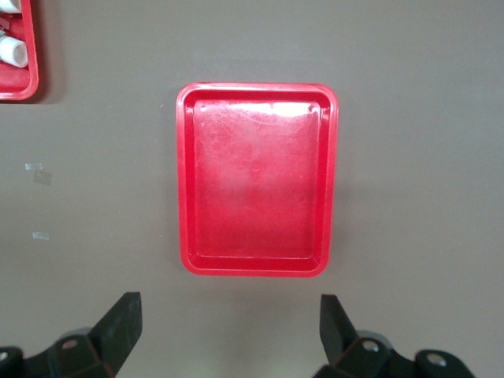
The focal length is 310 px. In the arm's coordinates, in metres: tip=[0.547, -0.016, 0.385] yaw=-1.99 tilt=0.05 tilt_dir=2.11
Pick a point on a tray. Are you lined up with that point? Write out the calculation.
Tray: at (256, 143)
Where the gripper would land: (251, 190)
Gap right in the image ≈ 0.010 m
Gap up in the image ≈ 0.083 m
Image right, in the arm's axes = (cos(yaw), sin(yaw)) = (cos(-1.99), sin(-1.99)) = (-0.407, -0.913)
Image up, in the arm's axes = (-sin(yaw), cos(yaw)) = (0.913, -0.407)
Move = gap right × image right + gap up × image up = 0.010 × (-0.407, -0.913) + 0.083 × (0.913, -0.407) = (0.072, -0.043) m
Target = tip + move = (0.547, -0.016) + (0.072, -0.043) = (0.619, -0.059) m
Length of the move = √(0.072² + (-0.043)²) = 0.084 m
Lined up (within 0.02 m)? 0.084 ≥ 0.02, so no
